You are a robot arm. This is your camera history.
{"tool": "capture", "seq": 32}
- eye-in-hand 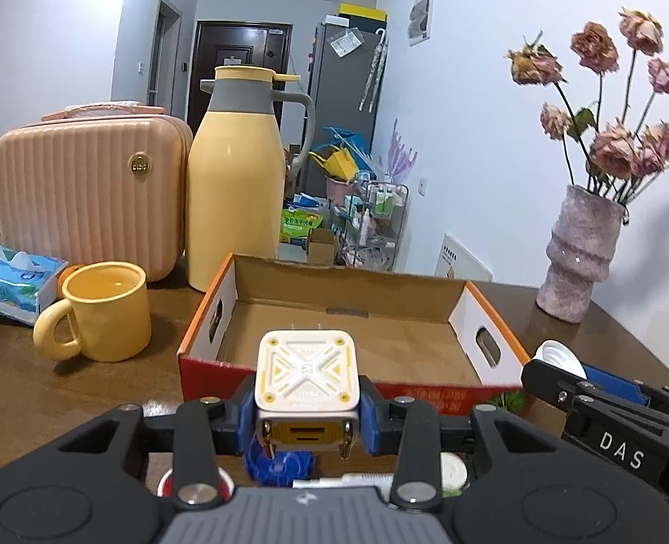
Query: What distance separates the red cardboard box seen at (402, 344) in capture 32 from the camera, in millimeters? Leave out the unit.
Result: 465
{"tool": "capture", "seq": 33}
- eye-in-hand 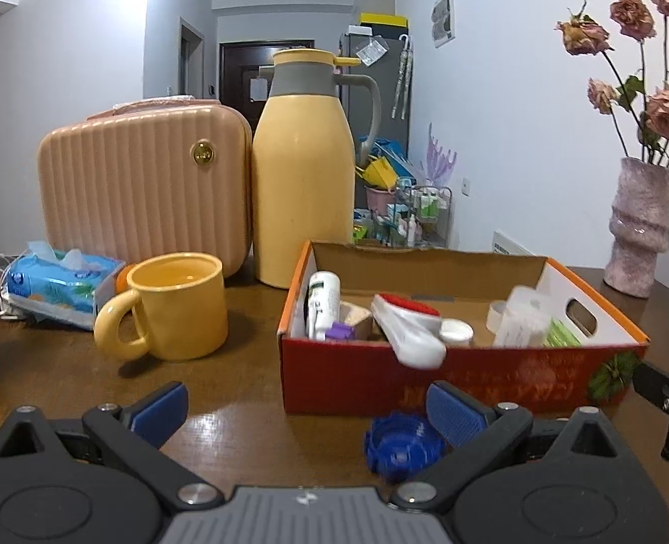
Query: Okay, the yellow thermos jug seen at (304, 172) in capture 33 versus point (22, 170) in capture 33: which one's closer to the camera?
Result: yellow thermos jug seen at (304, 172) in capture 33
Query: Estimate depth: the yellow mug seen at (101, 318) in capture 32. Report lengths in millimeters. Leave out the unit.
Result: 315
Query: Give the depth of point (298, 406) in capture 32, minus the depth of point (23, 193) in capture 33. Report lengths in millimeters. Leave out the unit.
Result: -2160
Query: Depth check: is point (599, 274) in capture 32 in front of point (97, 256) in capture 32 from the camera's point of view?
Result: Nope
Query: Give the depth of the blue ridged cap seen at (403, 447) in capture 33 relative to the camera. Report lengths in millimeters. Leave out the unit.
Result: 235
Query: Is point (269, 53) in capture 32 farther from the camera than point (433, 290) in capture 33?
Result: Yep
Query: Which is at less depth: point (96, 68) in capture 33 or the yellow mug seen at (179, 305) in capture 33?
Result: yellow mug seen at (179, 305) in capture 33
